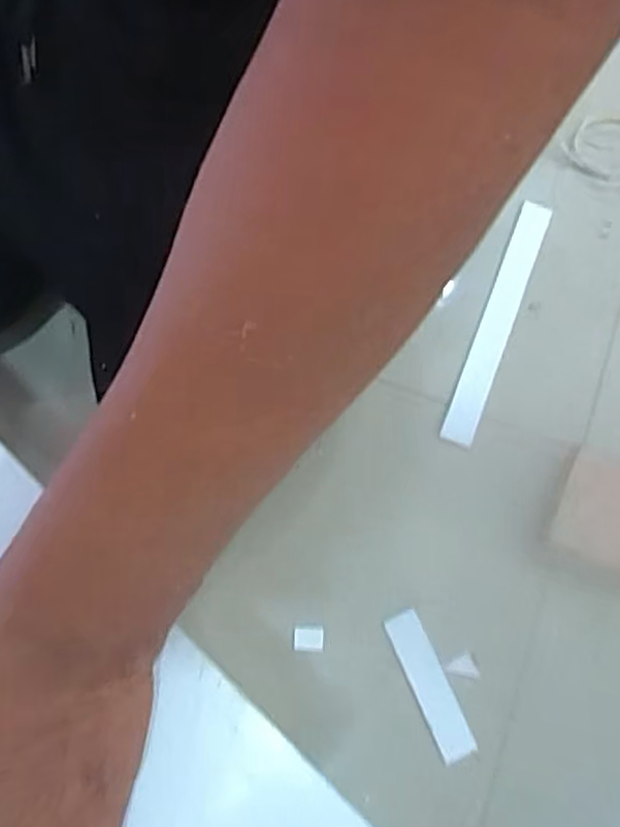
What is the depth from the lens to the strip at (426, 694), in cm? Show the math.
Edge pixels: (398, 613), (462, 758)
Actual size across the view ≈ 11.8 cm
Apparent size = √((462 − 398)² + (758 − 613)²) = 158 px
Focal length ≈ 720 px
Distance = focal length × actual size ÷ apparent size = 720 × 11.8 ÷ 158 = 53.8 cm
